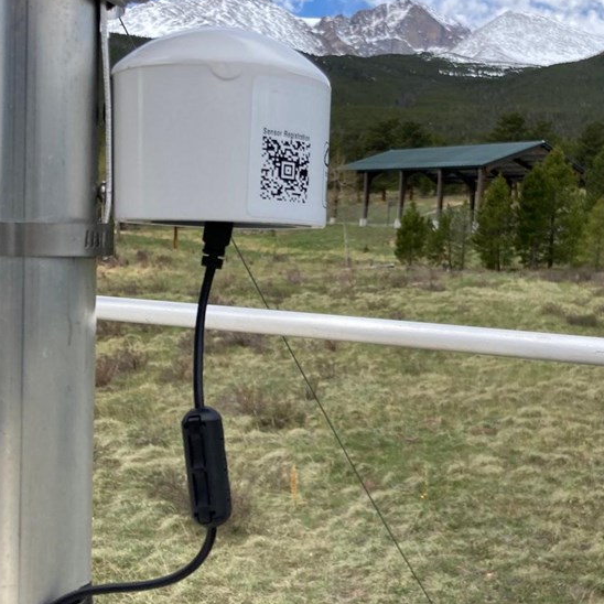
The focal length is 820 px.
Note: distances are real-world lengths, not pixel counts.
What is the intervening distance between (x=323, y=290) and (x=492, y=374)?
725 centimetres

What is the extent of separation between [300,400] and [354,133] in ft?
89.6

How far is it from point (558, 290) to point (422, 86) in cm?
3999

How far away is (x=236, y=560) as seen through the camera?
1217 millimetres

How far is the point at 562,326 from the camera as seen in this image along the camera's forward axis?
17.9 feet

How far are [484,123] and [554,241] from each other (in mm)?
14973

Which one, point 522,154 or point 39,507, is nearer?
point 39,507

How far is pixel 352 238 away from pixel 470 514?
56.0 feet

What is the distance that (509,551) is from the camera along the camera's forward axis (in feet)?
3.88

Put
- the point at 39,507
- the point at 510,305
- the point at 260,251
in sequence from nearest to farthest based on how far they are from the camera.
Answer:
the point at 39,507, the point at 510,305, the point at 260,251

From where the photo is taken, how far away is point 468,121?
32.1 meters

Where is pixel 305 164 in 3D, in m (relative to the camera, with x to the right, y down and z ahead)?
(0.00, -0.09, 0.56)

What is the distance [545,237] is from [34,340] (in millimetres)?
16607

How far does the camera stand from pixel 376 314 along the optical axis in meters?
5.73

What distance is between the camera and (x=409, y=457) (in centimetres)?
132

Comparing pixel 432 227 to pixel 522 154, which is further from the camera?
pixel 522 154

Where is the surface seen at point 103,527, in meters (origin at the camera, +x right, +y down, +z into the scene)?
(-0.32, 0.36, 1.32)

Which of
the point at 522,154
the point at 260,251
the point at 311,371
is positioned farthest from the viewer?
the point at 522,154

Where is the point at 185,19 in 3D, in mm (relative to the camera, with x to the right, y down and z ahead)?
(-166, -403, 1159)

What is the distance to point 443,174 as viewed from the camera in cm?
2273

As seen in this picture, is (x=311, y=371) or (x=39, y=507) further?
(x=311, y=371)

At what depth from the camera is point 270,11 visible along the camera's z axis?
188cm

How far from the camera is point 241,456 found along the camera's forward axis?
4.54ft
